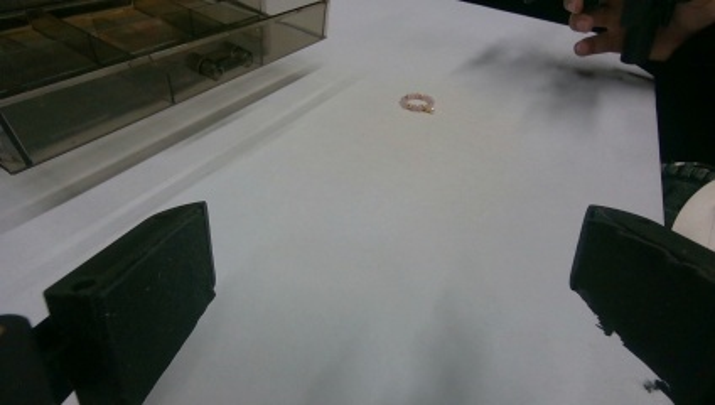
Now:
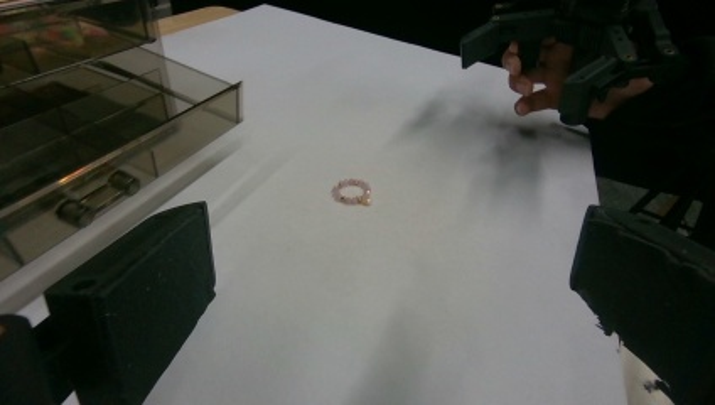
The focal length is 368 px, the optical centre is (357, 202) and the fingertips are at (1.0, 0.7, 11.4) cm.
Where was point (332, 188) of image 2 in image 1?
[400, 98]
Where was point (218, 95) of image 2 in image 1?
[308, 6]
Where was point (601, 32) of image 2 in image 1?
out of view
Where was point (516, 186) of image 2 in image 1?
[573, 111]
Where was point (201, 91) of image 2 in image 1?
[293, 6]
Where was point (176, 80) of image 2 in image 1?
[271, 3]
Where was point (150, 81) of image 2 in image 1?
[249, 6]
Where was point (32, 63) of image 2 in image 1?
out of view
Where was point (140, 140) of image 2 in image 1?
[235, 31]
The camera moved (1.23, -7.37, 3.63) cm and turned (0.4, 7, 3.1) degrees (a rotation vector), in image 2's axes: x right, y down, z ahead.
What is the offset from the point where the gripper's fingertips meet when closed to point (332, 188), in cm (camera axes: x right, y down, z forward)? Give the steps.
Match in image 1: (400, 98)
Lens distortion: small
Without the rotation = (400, 98) rotated by (-0.4, -7, -3.1) degrees = (349, 100)
Shift in y = 100 - 188 = -88 px
Pixels from centre = 100 - 202 = -102 px
Depth = (focal length · move down - pixels from centre · move ahead) / shift = (368 · (-7.37) - (-102) · 3.63) / (-88) = (-2712.16 - (-370.26)) / (-88) = -2341.9 / (-88) = 26.6 cm
Right of the camera = (x - centre x) · depth / focal length = (332 - 357) · 26.6 / 368 = -1.8 cm
Down from the camera = (y - centre y) · depth / focal length = (188 - 202) · 26.6 / 368 = -1.0 cm
Offset = (right, down, depth) - fingertips = (-1.8, -1.0, 26.6) - (1.0, 0.7, 11.4) = (-2.8, -1.7, 15.2) cm
Between the fingers? no
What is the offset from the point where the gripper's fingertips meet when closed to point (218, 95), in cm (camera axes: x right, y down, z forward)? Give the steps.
Match in image 1: (308, 6)
Lens distortion: small
Without the rotation = (308, 6) rotated by (-0.4, -7, -3.1) degrees = (251, 8)
Shift in y = 8 - 95 = -87 px
Pixels from centre = 8 - 202 = -194 px
Depth = (focal length · move down - pixels from centre · move ahead) / shift = (368 · (-7.37) - (-194) · 3.63) / (-87) = (-2712.16 - (-704.22)) / (-87) = -2007.94 / (-87) = 23.1 cm
Right of the camera = (x - centre x) · depth / focal length = (218 - 357) · 23.1 / 368 = -8.7 cm
Down from the camera = (y - centre y) · depth / focal length = (95 - 202) · 23.1 / 368 = -6.7 cm
Offset = (right, down, depth) - fingertips = (-8.7, -6.7, 23.1) - (1.0, 0.7, 11.4) = (-9.7, -7.4, 11.7) cm
Between the fingers? no
